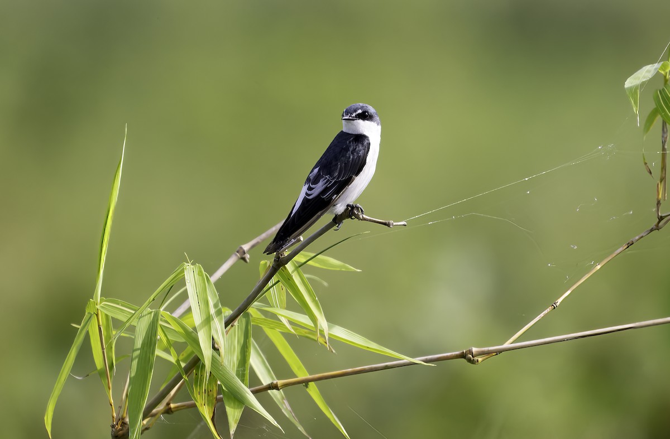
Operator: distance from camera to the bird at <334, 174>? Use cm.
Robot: 61.9 cm
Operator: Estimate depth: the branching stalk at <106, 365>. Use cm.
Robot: 53.1 cm
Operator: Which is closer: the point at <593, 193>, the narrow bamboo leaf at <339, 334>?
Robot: the narrow bamboo leaf at <339, 334>
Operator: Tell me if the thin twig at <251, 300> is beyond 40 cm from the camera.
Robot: yes
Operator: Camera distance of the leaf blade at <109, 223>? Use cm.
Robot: 53.8 cm
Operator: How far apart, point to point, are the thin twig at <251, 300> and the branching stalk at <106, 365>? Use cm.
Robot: 12.9 cm
